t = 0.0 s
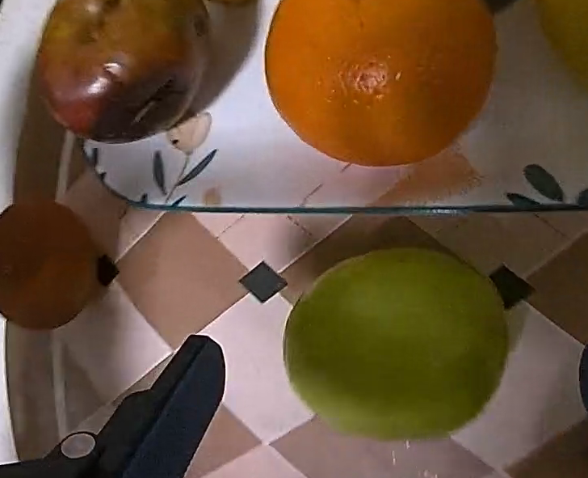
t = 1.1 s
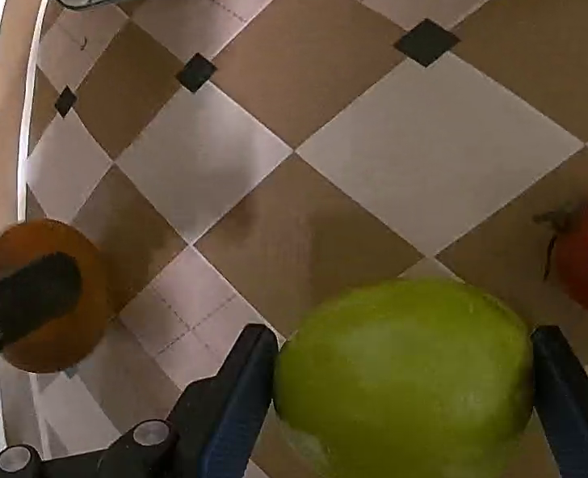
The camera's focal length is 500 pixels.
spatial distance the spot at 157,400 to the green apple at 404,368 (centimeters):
12
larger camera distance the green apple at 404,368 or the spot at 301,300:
spot at 301,300
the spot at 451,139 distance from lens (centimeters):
12
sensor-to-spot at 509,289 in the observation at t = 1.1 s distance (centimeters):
11
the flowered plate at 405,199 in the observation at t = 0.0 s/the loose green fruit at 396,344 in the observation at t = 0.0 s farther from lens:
flowered plate
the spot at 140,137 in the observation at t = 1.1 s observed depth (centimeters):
17
